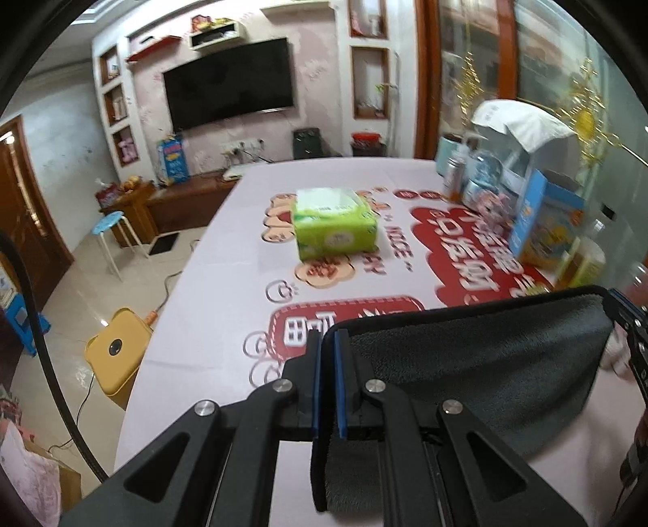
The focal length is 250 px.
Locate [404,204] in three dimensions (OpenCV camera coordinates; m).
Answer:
(0.193, -0.165, 0.549)

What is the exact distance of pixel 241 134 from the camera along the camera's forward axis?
1818 mm

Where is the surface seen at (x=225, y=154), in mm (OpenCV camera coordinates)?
(-866, -1073, 1915)

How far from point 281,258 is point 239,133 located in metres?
1.932

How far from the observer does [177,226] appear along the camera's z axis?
6.416 ft

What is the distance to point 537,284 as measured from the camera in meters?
0.339

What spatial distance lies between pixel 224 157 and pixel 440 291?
2193 millimetres

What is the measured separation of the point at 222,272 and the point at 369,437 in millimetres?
399

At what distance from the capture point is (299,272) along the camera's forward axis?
40.0 cm

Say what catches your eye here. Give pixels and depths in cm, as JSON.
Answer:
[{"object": "table", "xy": [227, 284], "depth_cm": 38.8}, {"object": "green tissue box", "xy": [334, 229], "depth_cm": 38.6}]

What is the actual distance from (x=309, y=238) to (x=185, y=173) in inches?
86.05

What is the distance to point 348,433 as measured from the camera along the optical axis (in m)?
0.062

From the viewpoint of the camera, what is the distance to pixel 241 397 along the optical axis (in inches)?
9.86

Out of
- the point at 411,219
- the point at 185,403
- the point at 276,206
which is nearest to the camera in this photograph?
the point at 185,403

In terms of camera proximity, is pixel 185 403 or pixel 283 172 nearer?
pixel 185 403

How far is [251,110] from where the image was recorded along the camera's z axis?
164.2 centimetres

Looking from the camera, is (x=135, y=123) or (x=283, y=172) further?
(x=135, y=123)

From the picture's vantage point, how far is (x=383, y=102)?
1.620 metres
